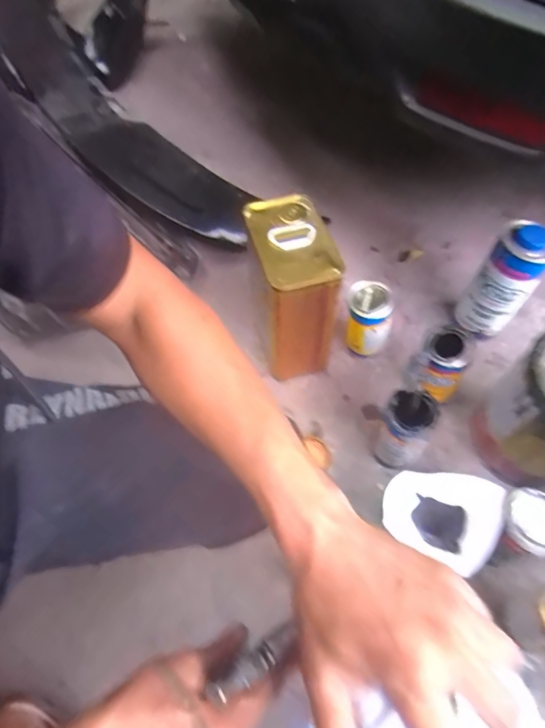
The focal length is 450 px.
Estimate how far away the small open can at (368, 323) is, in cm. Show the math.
Opposite edges: (370, 280), (367, 356)
Physical size ≈ 13.1 cm
Size in pixels = sqrt((370 - 367)^2 + (356 - 280)^2) = 76 px
Depth = focal length * physical size / size in pixels = 450 * 13.1 / 76 = 77.6 cm
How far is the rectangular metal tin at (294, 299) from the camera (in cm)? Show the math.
Opposite edges: (287, 195), (315, 373)
Physical size ≈ 29.1 cm
Size in pixels = sqrt((315 - 287)^2 + (373 - 195)^2) = 180 px
Depth = focal length * physical size / size in pixels = 450 * 29.1 / 180 = 72.8 cm
